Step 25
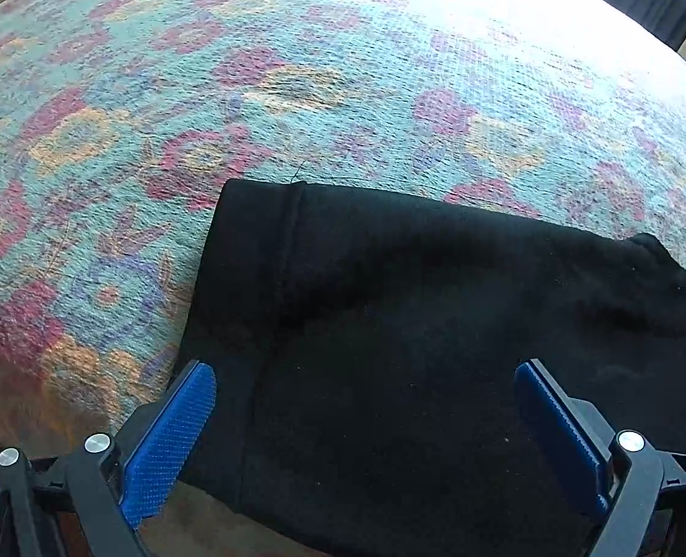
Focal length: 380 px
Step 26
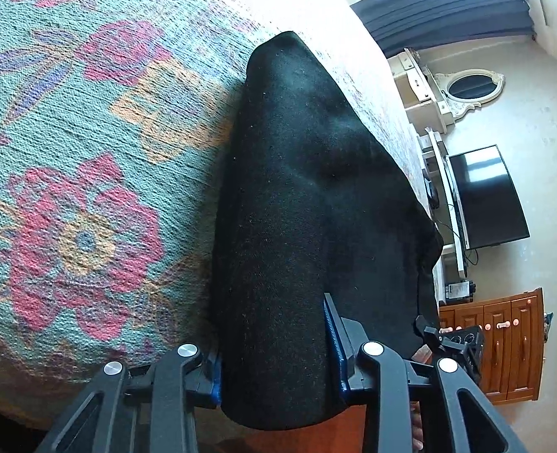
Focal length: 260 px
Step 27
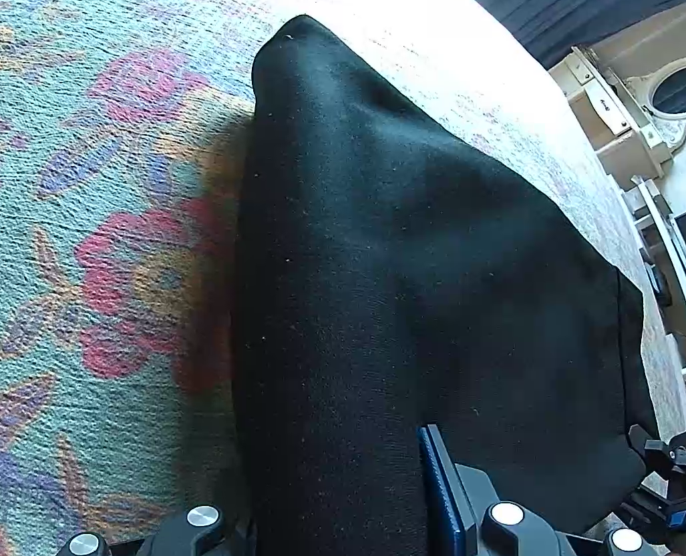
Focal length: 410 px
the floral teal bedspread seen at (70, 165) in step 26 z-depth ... 7.3 cm
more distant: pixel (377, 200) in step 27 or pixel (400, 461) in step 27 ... pixel (377, 200) in step 27
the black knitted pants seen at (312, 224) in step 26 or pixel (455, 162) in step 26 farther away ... pixel (455, 162) in step 26
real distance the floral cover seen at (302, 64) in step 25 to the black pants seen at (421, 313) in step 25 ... 24.7 cm
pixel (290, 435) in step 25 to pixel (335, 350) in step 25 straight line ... 4.4 cm
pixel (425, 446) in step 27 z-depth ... 10.1 cm
